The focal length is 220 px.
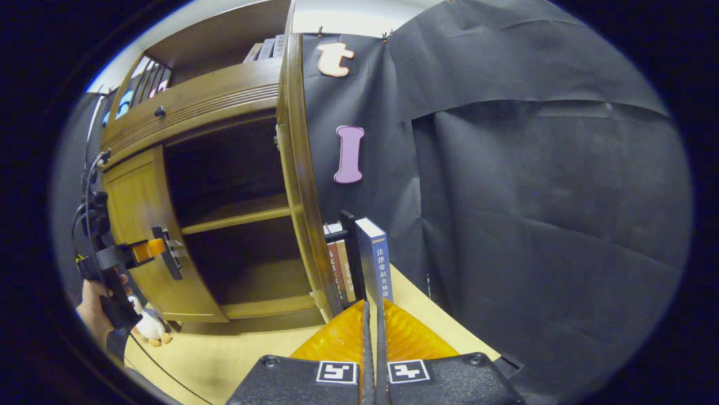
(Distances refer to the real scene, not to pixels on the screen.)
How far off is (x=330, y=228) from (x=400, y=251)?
2.297 ft

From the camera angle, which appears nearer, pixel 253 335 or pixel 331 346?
pixel 331 346

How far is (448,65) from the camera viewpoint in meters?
0.601

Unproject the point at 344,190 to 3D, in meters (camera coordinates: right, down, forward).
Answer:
(-0.076, -0.068, 1.082)

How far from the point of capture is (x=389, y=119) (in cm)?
108.0

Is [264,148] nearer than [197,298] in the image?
No

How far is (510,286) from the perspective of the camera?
0.560m

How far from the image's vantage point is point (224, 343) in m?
0.411

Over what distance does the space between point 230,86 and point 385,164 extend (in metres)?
0.884

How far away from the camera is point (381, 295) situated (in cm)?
52.9

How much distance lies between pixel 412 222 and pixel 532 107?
90.1cm

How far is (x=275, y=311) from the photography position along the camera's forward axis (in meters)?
0.477

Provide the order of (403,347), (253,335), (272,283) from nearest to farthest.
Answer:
(403,347), (253,335), (272,283)

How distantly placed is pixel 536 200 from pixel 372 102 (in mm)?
937

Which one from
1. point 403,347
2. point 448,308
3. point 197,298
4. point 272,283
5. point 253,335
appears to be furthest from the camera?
point 448,308

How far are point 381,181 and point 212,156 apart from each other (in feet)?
2.644

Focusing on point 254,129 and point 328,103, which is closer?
point 254,129

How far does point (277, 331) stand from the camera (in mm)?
496

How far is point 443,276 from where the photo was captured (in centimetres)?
99.1

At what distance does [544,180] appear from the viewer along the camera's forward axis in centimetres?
42.3

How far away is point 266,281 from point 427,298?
517 mm

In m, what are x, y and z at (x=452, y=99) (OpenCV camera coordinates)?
(0.324, -0.426, 0.646)

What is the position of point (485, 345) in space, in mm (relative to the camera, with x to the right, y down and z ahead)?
(282, 360, 322)
